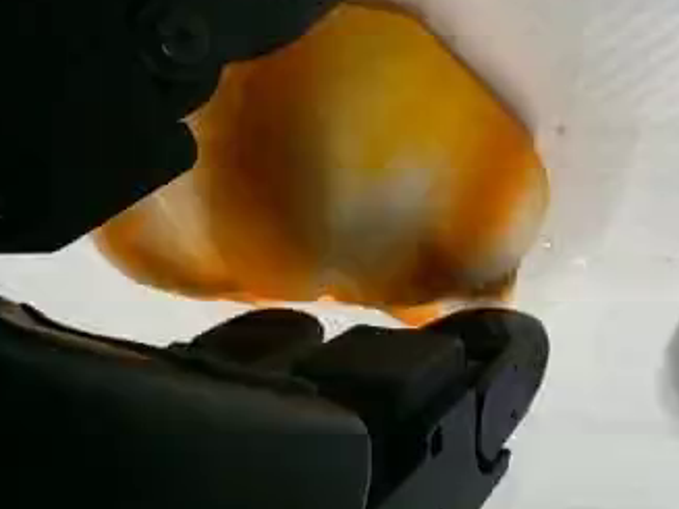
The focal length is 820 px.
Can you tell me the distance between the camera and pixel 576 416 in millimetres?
283

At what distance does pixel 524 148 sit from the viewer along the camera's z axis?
172 mm

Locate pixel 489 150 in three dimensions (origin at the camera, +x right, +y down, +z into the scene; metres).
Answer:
(0.031, -0.021, 0.165)

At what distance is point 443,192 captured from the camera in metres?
0.164

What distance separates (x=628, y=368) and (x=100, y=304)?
16.9 centimetres

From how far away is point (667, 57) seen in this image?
0.522ft

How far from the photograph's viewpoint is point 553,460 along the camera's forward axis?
0.313m

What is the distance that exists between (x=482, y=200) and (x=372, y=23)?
0.042 m

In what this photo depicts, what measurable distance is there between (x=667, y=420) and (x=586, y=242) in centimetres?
10.2

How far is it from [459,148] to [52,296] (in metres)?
0.158

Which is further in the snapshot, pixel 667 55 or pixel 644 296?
pixel 644 296

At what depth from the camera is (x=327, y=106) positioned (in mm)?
157

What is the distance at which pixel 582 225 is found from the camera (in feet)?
0.669

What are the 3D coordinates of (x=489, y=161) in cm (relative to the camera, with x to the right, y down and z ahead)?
(3.1, -1.9, 16.6)

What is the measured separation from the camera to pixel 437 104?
0.524 feet

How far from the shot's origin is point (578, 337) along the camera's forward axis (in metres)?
0.244

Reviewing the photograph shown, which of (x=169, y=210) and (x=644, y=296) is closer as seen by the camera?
(x=169, y=210)

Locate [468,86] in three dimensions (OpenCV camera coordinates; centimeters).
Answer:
(2.6, -3.4, 16.1)

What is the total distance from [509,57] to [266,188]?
57 mm
